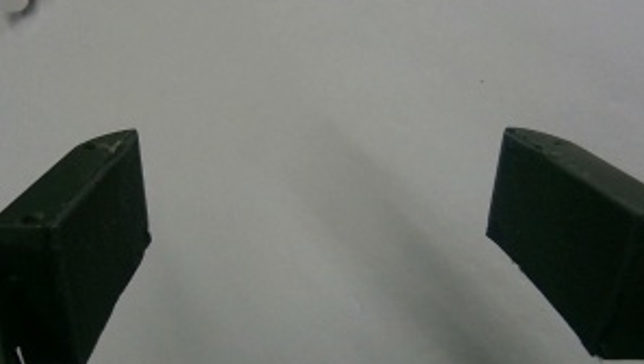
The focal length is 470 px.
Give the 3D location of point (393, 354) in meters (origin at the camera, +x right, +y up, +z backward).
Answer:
(0.019, -0.048, -0.133)

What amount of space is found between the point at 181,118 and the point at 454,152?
10.8 centimetres

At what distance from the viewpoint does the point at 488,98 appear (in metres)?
0.162

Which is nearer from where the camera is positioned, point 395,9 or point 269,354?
point 269,354

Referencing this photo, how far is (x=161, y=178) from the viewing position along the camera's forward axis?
17.9cm

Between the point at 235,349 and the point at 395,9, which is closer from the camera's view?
the point at 235,349

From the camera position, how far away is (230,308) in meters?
0.150

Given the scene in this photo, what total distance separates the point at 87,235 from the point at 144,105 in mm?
138

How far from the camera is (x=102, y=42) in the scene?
22.5cm

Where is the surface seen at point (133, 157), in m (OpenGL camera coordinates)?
(-0.039, 0.005, -0.094)

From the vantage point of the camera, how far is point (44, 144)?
0.204 metres

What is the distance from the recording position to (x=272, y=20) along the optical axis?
20.3cm

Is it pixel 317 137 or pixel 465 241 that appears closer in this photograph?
pixel 465 241

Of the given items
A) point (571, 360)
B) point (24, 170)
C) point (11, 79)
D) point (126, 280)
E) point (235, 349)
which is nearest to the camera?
point (126, 280)

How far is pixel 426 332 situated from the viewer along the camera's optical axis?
0.134 m

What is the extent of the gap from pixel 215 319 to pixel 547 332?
0.095 meters

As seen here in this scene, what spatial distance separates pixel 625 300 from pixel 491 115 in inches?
3.67

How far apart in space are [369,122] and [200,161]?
0.066 metres

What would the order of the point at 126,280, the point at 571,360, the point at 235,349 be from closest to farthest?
the point at 126,280, the point at 571,360, the point at 235,349

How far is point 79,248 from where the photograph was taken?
7.1cm

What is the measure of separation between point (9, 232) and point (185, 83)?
0.475ft

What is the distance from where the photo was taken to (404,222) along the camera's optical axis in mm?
149

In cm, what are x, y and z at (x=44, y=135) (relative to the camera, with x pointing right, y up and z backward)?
(-12.8, 2.1, -20.6)
